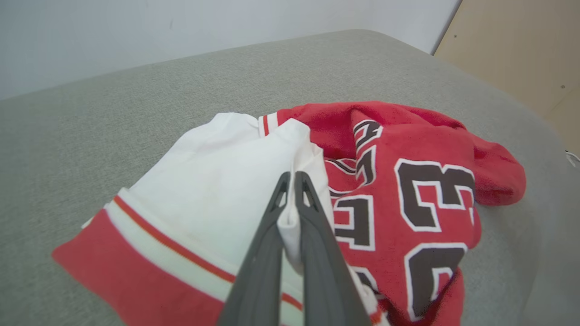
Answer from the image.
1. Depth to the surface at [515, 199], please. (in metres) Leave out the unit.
0.185
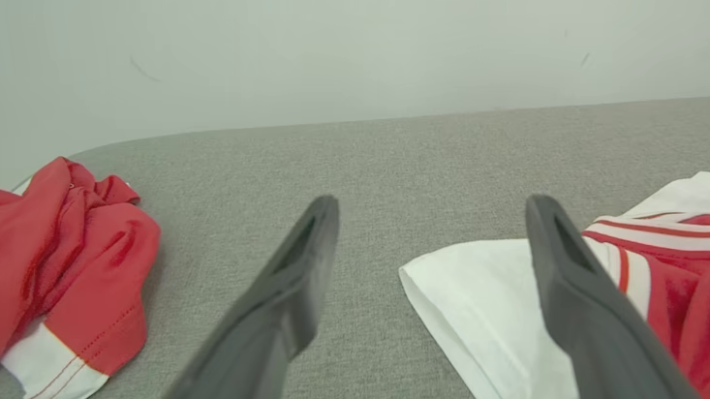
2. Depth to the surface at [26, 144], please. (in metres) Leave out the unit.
0.663
